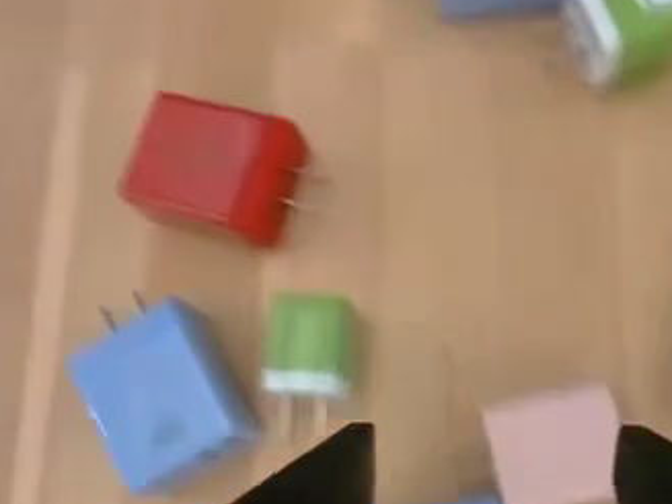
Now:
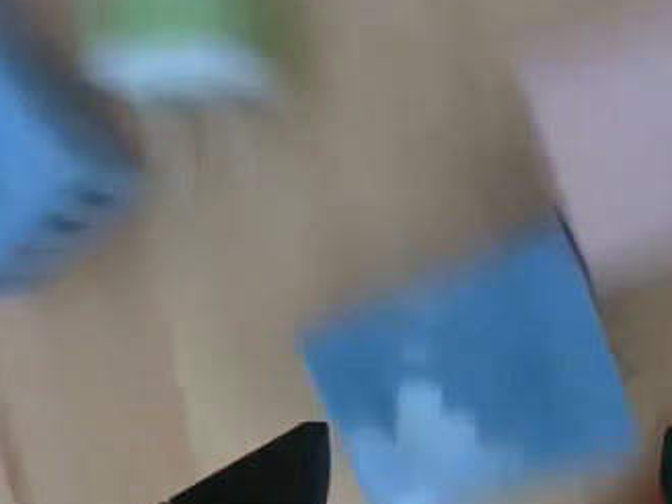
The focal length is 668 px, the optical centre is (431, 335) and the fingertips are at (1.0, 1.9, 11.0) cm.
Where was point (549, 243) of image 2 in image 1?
out of view
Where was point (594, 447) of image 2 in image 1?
out of view
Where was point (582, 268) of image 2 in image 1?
out of view
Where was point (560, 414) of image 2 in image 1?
out of view
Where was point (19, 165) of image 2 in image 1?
[203, 421]
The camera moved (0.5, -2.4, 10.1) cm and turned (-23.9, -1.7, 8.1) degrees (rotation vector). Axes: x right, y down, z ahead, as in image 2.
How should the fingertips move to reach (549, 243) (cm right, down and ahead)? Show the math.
Match in image 1: out of view, so can't triangulate
Depth ≈ 11.9 cm
Right of the camera = (x - centre x) × depth / focal length = (549 - 431) × 11.9 / 668 = 2.1 cm
Down from the camera = (y - centre y) × depth / focal length = (243 - 335) × 11.9 / 668 = -1.6 cm
Offset = (right, down, depth) - fingertips = (2.1, -1.6, 11.9) - (1.0, 1.9, 11.0) = (1.1, -3.5, 0.9) cm
Would the fingertips close on that exact spot? no
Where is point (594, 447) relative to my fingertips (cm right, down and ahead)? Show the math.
Match in image 1: out of view, so can't triangulate
Depth ≈ 12.5 cm
Right of the camera = (x - centre x) × depth / focal length = (594 - 431) × 12.5 / 668 = 3.1 cm
Down from the camera = (y - centre y) × depth / focal length = (447 - 335) × 12.5 / 668 = 2.1 cm
Offset = (right, down, depth) - fingertips = (3.1, 2.1, 12.5) - (1.0, 1.9, 11.0) = (2.1, 0.2, 1.5) cm
Would the fingertips close on that exact spot? maybe
